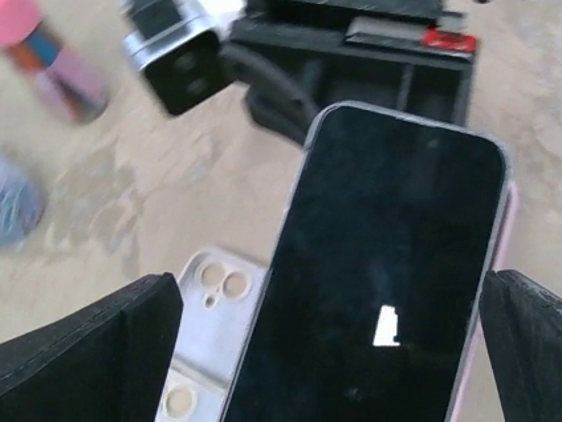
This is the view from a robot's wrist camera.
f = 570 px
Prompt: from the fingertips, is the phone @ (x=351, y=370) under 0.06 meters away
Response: yep

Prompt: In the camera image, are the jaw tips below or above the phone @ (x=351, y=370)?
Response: above

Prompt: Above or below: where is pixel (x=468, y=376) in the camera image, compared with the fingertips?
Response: below

